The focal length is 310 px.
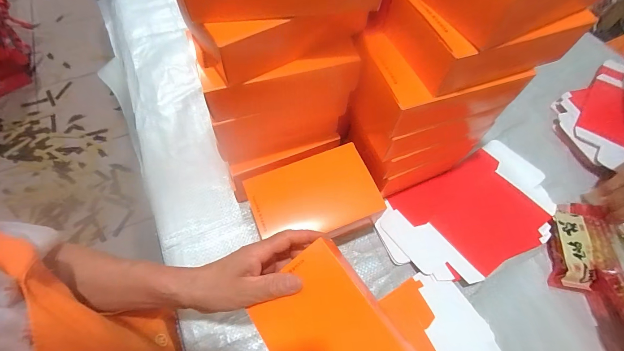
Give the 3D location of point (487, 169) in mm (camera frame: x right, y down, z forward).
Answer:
(279, -10, 487)

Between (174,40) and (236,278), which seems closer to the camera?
(236,278)

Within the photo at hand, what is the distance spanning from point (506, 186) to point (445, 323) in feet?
0.776

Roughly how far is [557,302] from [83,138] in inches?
61.25

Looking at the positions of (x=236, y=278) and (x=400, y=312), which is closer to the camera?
(x=236, y=278)

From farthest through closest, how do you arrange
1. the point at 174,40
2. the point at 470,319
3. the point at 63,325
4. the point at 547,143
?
the point at 174,40
the point at 547,143
the point at 470,319
the point at 63,325

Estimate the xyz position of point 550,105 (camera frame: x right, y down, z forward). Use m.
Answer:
(0.455, -0.134, 0.584)

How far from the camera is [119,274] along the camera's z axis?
0.291m

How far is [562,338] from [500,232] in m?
0.147

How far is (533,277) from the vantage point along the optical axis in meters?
0.426

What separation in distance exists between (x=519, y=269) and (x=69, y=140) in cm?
155.1

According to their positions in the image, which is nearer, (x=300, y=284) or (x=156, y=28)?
(x=300, y=284)

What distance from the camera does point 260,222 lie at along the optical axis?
0.356 metres

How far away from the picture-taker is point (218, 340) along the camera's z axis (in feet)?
1.195

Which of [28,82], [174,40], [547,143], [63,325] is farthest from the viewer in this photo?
[28,82]

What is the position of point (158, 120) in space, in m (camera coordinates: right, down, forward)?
(-0.254, -0.091, 0.506)

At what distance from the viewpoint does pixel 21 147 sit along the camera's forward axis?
1.234 meters

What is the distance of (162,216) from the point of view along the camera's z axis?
438mm

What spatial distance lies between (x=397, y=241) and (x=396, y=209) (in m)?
0.047

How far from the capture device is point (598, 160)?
0.508 metres

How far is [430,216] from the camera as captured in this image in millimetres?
458

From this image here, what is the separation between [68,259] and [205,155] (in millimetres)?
229

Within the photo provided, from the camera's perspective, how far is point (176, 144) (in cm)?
48.8
